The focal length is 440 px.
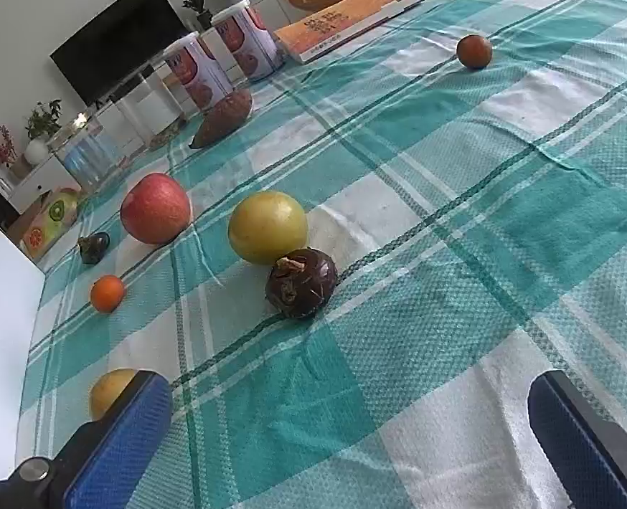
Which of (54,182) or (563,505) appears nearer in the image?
(563,505)

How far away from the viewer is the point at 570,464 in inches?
3.08

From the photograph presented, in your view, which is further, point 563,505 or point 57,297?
point 57,297

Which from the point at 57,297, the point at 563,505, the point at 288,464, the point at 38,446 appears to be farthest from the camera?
the point at 57,297

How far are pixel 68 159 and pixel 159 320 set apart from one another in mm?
444

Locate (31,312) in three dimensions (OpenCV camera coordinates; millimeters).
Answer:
(-354, 72, 469)

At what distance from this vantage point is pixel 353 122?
383 millimetres

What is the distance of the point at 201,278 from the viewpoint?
32.9cm

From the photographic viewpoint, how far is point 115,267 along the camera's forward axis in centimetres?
43.0

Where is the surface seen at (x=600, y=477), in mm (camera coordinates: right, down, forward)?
(55, 44, 65)

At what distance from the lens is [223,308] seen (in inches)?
11.38

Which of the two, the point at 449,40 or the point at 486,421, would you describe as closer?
the point at 486,421

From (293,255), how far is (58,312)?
13.51 inches

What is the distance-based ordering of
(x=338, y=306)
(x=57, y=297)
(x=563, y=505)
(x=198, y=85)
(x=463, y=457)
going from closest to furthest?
(x=563, y=505) → (x=463, y=457) → (x=338, y=306) → (x=57, y=297) → (x=198, y=85)

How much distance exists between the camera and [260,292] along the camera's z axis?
0.28m

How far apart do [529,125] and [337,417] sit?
22.1 centimetres

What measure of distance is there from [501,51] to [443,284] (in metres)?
0.27

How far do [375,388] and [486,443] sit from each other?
59 mm

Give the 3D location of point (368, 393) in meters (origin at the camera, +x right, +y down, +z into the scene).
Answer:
(0.024, 0.063, 0.194)

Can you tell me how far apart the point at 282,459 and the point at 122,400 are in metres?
0.12

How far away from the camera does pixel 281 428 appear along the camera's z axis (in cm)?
20.1

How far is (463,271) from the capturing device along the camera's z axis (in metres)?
0.21

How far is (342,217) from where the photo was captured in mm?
293
